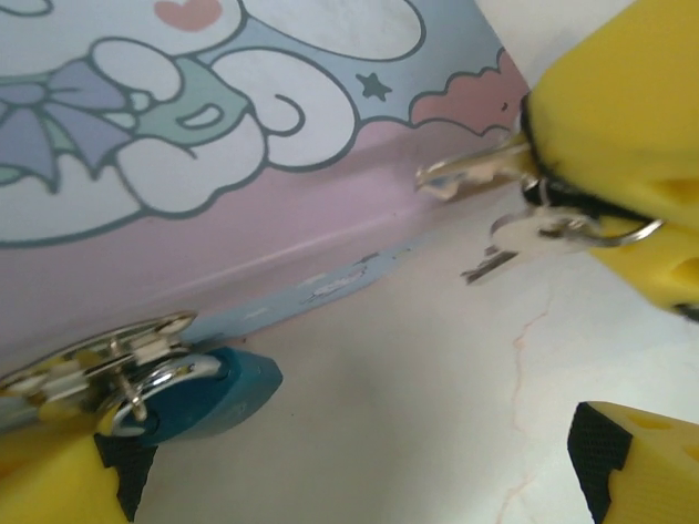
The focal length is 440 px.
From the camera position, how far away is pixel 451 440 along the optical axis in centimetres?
13.3

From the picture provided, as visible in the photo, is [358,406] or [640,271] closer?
[640,271]

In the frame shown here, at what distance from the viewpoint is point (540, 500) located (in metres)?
0.137

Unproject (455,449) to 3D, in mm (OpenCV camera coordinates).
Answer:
(33, 57, 133)

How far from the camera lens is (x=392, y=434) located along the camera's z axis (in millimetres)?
127

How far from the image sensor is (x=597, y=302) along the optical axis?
180 mm

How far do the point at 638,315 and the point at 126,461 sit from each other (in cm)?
19.8

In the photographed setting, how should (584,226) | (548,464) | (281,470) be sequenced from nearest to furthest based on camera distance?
(584,226), (281,470), (548,464)

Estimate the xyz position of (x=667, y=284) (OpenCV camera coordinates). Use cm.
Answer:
(4.6, 0.3, 6.2)

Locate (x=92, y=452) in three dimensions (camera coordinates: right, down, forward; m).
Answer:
(-0.045, 0.033, 0.075)

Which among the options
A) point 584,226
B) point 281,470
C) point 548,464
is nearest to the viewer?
point 584,226

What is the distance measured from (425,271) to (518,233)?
92 millimetres

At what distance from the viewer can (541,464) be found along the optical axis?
14.1cm

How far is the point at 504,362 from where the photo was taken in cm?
15.1

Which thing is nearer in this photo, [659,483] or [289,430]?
[659,483]

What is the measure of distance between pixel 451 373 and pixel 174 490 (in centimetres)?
8.6

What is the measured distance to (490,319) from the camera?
0.156 metres

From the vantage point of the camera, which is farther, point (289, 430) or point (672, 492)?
point (289, 430)

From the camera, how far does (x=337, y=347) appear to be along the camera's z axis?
131 millimetres

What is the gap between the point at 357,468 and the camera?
120 mm

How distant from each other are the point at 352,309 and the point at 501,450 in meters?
0.066

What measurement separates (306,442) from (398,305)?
52 millimetres

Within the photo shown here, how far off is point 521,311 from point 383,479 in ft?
0.265
